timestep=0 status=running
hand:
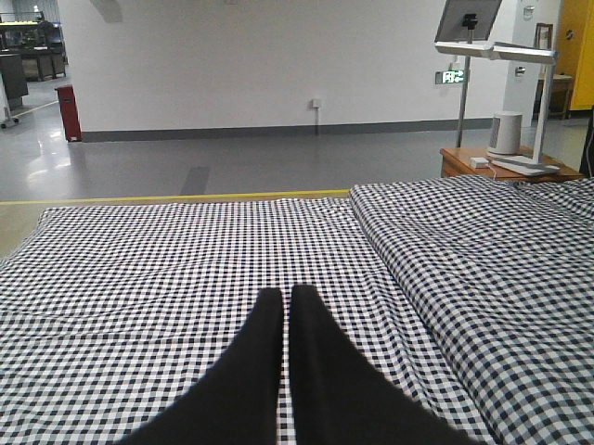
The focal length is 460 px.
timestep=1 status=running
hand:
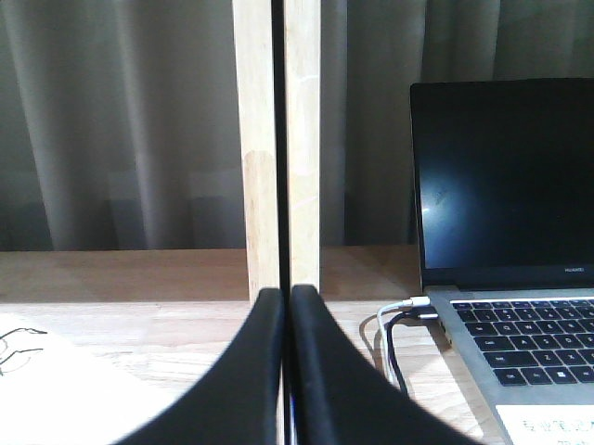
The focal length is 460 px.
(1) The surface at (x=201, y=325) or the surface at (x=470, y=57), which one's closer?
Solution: Of the surface at (x=470, y=57) and the surface at (x=201, y=325), the camera is closer to the surface at (x=201, y=325).
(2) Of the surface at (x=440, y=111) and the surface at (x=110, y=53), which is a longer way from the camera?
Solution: Depth comparison of the surface at (x=440, y=111) and the surface at (x=110, y=53): the farther is the surface at (x=110, y=53).
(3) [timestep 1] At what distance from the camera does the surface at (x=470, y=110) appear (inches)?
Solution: The estimated depth of the surface at (x=470, y=110) from the camera is 19.0 inches.
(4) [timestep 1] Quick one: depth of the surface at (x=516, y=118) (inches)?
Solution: Judging by eye, the surface at (x=516, y=118) is 19.0 inches from the camera.
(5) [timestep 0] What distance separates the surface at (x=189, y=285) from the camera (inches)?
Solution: The surface at (x=189, y=285) lies at roughly 41.6 inches from the camera.
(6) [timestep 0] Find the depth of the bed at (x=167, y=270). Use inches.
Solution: Looking through the camera, the bed at (x=167, y=270) is about 44.2 inches away.
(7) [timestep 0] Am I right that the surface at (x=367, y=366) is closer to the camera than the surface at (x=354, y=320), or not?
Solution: Yes
